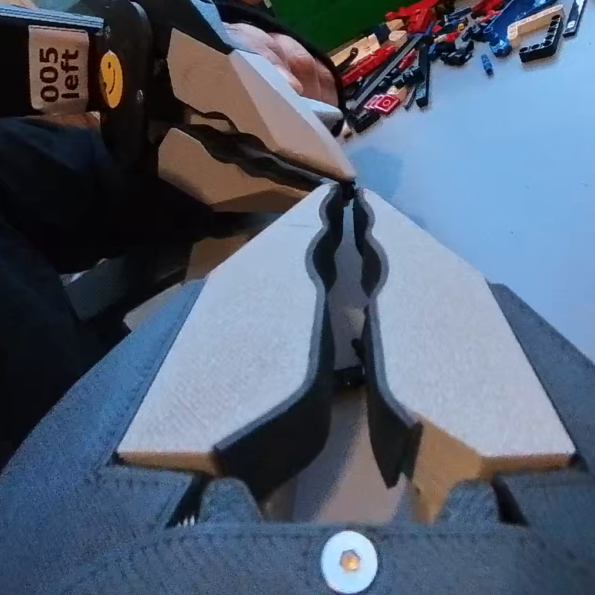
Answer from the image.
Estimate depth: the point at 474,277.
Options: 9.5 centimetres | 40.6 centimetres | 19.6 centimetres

9.5 centimetres

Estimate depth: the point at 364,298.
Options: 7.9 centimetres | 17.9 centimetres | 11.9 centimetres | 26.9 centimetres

26.9 centimetres

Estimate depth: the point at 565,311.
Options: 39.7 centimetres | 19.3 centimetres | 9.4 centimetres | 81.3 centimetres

19.3 centimetres

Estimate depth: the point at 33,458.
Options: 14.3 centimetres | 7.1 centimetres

7.1 centimetres

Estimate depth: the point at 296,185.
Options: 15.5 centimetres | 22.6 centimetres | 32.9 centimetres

15.5 centimetres

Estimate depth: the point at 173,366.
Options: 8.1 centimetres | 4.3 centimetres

8.1 centimetres

